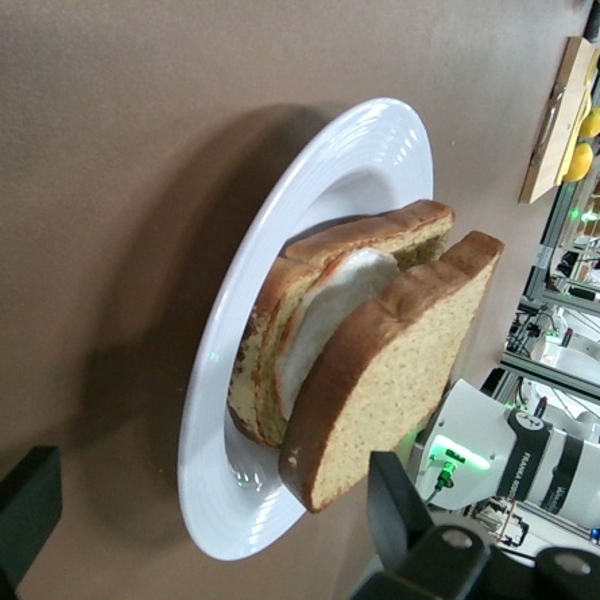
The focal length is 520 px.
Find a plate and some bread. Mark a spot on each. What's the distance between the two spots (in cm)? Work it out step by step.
Plate: at (368, 162), depth ≈ 22.4 cm
Bread: at (376, 380), depth ≈ 20.6 cm
Gap in the image plane ≈ 9.0 cm
Depth gap = 22.4 - 20.6 = 1.8 cm
Total distance = √(gap in the image plane² + depth gap²) = √(9.0² + 1.8²) = 9.2 cm
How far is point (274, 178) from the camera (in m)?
0.225
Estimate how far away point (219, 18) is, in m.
0.169
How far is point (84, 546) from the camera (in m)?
0.196
